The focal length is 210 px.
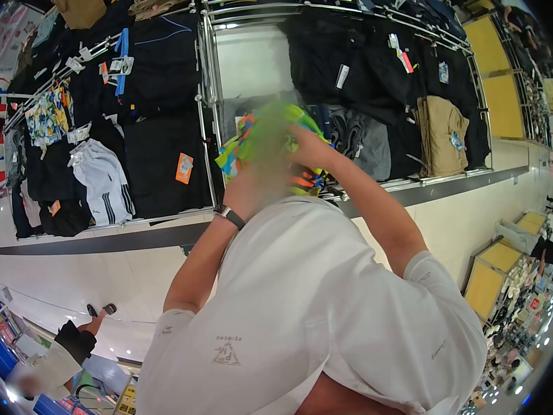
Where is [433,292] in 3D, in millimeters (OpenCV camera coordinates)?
(202, 109, 200)

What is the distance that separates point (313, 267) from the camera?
0.266 m

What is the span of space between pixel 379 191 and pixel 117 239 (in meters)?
2.044

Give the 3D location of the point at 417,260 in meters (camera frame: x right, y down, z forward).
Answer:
(0.226, 0.085, 0.280)

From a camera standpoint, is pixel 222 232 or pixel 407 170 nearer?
pixel 222 232

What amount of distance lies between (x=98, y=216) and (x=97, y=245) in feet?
4.787

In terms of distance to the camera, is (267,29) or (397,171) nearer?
(267,29)

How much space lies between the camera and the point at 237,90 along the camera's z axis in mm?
692

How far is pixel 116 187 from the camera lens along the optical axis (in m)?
0.609

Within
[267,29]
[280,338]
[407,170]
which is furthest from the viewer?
[407,170]

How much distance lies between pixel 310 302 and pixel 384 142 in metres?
0.687

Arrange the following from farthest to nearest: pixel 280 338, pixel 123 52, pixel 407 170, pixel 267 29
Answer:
pixel 407 170 > pixel 267 29 > pixel 123 52 > pixel 280 338

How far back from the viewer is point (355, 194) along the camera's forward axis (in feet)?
1.382

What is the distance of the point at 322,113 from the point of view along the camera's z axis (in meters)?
0.579

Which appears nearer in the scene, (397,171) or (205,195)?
(205,195)

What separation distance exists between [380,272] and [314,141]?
308 millimetres

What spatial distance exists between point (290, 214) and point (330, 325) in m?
0.225

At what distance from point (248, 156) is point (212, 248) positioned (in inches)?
12.55

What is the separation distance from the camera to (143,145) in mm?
610

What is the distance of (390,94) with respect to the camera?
1.858ft

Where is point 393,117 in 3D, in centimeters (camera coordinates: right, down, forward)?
(38.3, -28.8, 57.0)

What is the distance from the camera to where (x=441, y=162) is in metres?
0.713

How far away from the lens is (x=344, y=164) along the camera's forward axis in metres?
0.422
